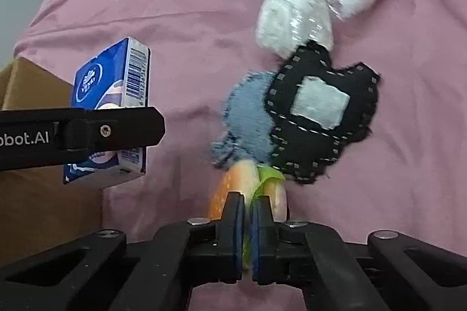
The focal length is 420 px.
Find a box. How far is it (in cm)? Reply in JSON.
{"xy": [112, 80], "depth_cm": 21.1}
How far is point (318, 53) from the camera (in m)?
0.227
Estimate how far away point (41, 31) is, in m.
0.518
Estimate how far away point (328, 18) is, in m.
0.245
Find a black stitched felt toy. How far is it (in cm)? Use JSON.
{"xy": [305, 93], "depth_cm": 21.5}
